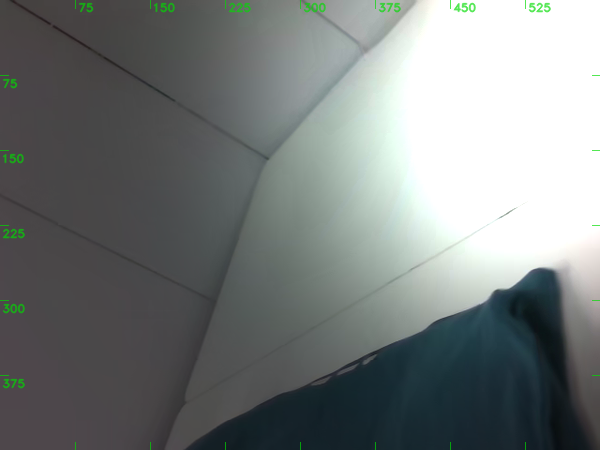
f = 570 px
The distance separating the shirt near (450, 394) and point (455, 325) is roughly 55 mm.
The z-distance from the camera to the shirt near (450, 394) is 405 mm.
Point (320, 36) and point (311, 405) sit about 732 mm from each other.
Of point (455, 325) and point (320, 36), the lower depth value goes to point (455, 325).
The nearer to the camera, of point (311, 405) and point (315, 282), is point (311, 405).
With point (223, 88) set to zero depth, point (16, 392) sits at -323 mm.
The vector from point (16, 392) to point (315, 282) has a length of 494 mm.
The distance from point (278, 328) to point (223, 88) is 615 mm.
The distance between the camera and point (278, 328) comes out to 747 mm.
